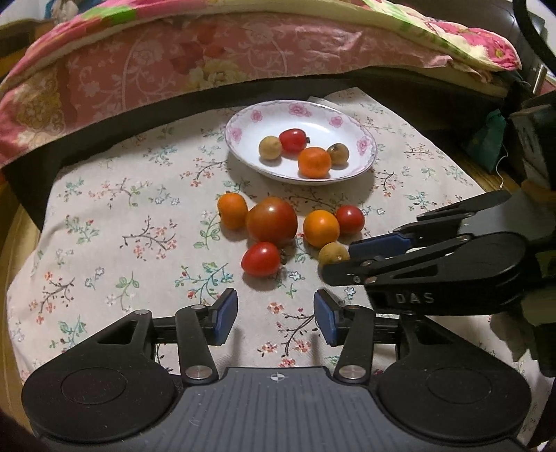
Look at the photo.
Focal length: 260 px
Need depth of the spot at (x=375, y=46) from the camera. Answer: Approximately 38.1 centimetres.
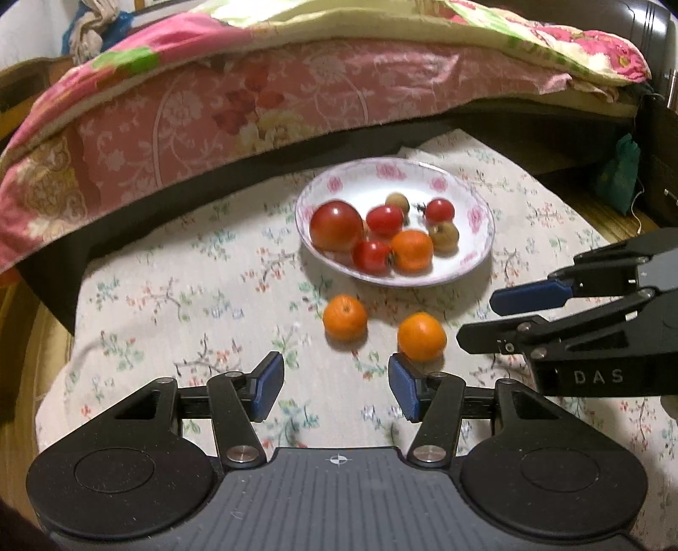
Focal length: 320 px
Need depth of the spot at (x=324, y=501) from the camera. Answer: Approximately 4.6 centimetres.
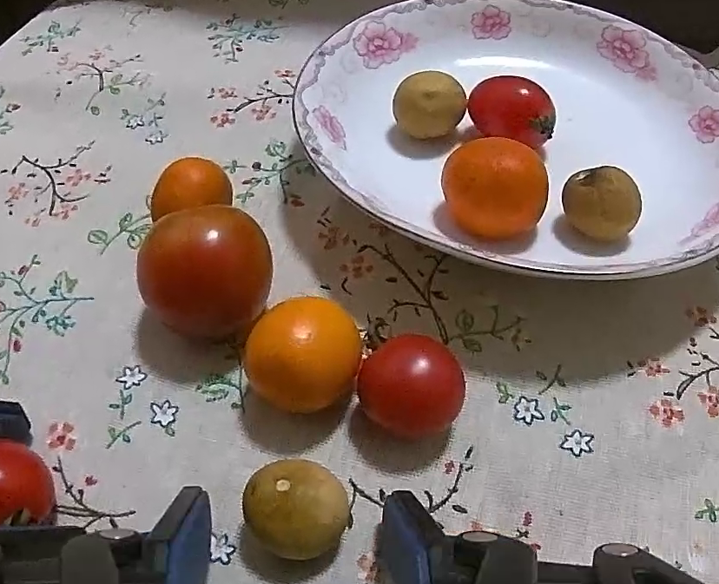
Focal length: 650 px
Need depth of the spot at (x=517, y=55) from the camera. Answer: Approximately 29.1 centimetres.
